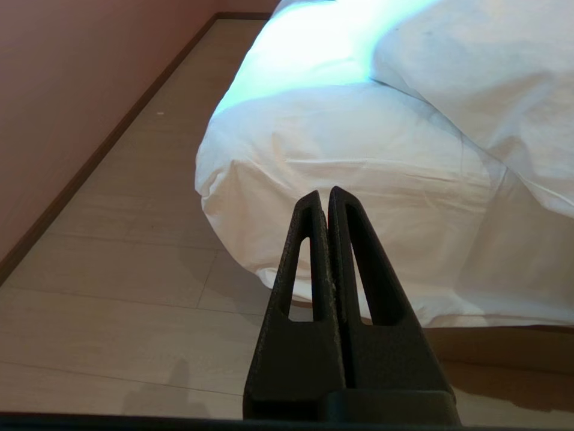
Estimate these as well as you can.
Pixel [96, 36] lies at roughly 51.5 in from the camera.
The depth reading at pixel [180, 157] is 53.6 in.
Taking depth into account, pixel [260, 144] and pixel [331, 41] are 10.5 in apart.
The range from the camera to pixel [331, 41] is 26.6 in.
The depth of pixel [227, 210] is 23.5 in.
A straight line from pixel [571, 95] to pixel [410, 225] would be 9.3 in long.
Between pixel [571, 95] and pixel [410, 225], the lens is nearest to pixel [571, 95].
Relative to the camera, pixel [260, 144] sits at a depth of 21.3 in.
